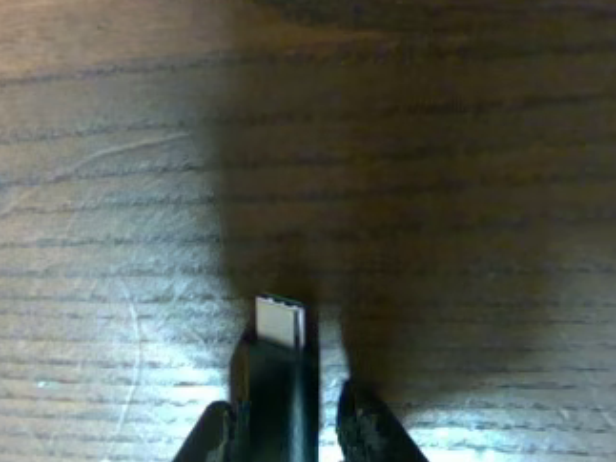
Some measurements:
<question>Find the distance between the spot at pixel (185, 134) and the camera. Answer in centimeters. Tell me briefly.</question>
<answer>Roughly 8.5 centimeters from the viewpoint.</answer>
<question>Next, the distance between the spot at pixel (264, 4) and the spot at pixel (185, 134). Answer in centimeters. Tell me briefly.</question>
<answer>The distance is about 2.0 centimeters.</answer>
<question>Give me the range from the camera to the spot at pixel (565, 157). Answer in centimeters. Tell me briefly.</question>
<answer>8.0 centimeters.</answer>
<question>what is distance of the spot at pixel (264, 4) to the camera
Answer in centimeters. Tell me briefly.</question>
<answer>About 7.8 centimeters.</answer>
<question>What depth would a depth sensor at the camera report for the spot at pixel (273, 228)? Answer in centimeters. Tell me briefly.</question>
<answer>The camera is 8.8 centimeters from the spot at pixel (273, 228).</answer>
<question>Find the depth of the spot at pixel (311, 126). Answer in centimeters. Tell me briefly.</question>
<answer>8.3 centimeters or so.</answer>
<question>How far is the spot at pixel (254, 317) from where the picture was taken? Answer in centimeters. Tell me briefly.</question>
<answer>Around 9.1 centimeters.</answer>
